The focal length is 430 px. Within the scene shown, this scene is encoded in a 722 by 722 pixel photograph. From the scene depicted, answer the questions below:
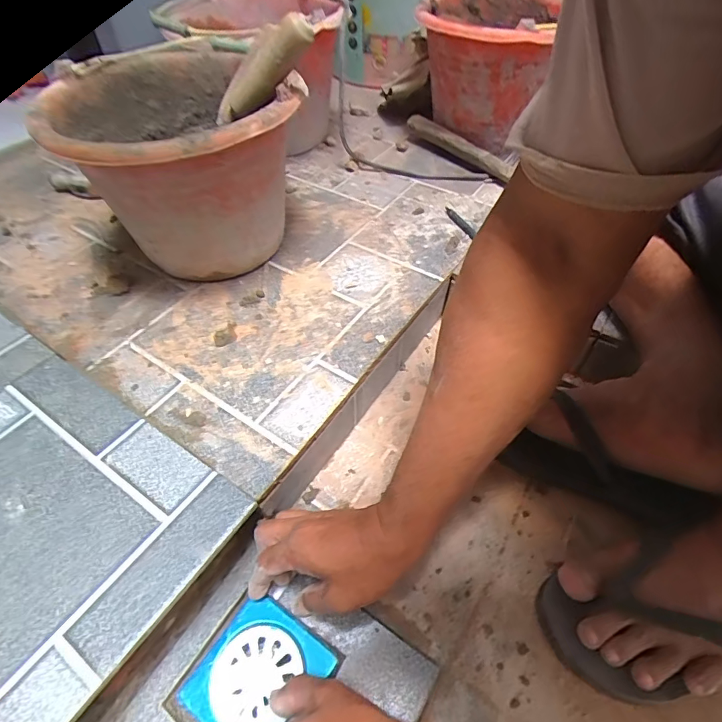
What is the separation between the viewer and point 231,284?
0.563m

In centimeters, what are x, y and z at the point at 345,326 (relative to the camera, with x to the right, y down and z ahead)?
(-1.8, -4.1, 51.1)

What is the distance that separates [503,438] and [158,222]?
42.0 centimetres

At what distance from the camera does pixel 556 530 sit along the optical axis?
445mm

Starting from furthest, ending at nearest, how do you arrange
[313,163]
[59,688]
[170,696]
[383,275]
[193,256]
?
[313,163], [383,275], [193,256], [170,696], [59,688]

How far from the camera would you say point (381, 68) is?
38.91 inches

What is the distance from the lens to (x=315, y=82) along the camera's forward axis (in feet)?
2.302

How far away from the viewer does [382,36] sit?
983 mm

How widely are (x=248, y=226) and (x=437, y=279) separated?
24.8 centimetres

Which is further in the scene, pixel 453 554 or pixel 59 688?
pixel 453 554

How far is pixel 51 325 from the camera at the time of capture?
0.517 m

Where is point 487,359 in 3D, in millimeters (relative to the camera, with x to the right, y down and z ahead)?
(89, -1, 303)

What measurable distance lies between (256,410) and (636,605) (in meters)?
0.382

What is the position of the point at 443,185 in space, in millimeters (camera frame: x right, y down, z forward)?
(140, -299, 734)

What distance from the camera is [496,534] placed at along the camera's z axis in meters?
0.442

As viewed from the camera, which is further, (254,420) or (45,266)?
(45,266)

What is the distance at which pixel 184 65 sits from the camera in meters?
0.595

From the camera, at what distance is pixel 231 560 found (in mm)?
422

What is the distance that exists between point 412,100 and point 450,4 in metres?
0.168

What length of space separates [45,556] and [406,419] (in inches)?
14.55

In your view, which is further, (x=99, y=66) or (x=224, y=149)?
(x=99, y=66)

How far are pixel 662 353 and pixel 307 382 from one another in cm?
35.9

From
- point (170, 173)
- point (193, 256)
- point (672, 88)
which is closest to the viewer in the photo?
point (672, 88)
